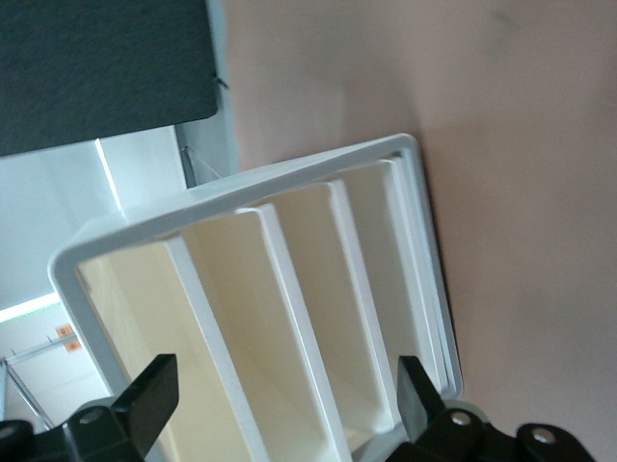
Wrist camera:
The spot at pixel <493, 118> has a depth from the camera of 10.7 inches.
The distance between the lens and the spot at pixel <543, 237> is 10.5 inches.
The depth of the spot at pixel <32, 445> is 4.0 inches.
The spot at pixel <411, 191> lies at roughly 13.5 inches from the camera.
